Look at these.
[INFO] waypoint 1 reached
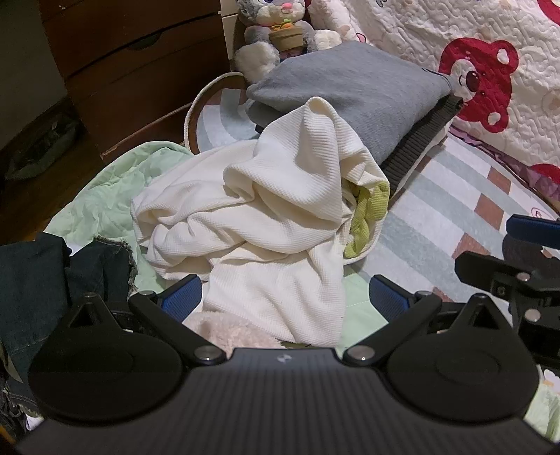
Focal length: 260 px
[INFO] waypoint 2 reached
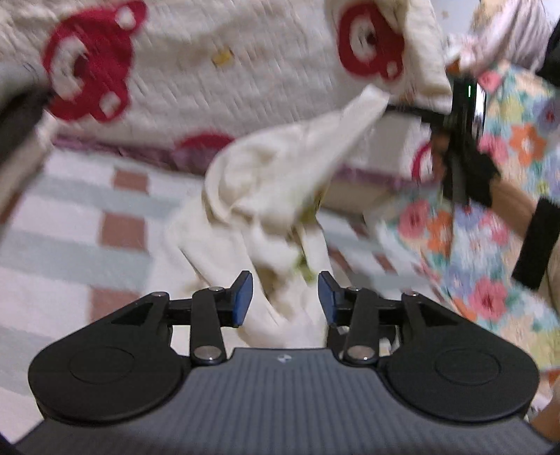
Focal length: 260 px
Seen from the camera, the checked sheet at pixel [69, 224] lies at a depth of 0.261 m.
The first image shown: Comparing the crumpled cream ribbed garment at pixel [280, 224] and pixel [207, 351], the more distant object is the crumpled cream ribbed garment at pixel [280, 224].
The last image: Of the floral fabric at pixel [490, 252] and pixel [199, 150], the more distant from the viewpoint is the floral fabric at pixel [490, 252].
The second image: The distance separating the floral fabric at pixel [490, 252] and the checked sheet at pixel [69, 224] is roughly 1.081 m.
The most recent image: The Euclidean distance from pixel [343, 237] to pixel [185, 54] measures 0.555 m.
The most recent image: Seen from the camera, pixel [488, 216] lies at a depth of 0.733 m.
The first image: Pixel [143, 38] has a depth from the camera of 0.341 m.
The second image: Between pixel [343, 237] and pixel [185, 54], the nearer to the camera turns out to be pixel [185, 54].
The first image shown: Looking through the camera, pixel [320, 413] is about 0.041 m away.
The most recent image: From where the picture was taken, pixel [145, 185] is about 0.414 m away.
